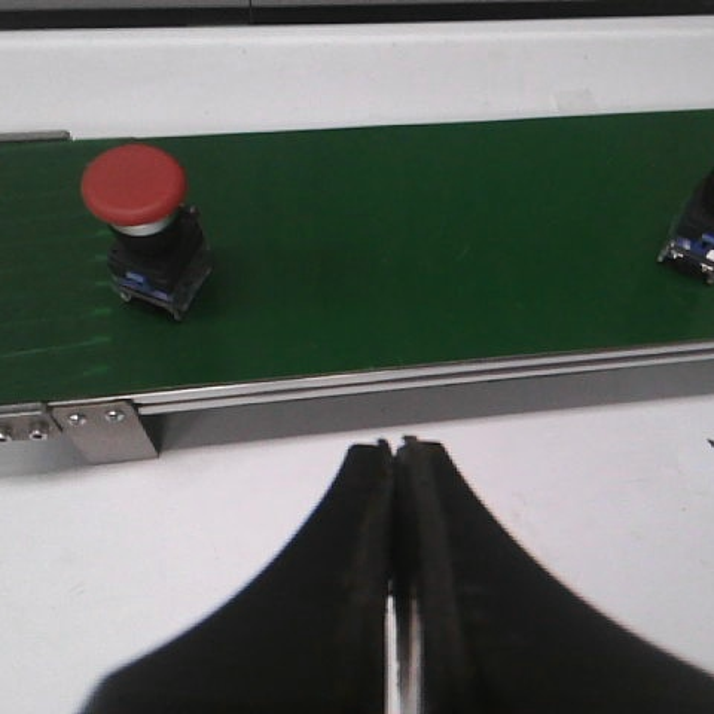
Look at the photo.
gripper aperture needed for the round red button cap @ (133, 185)?
3.8 centimeters
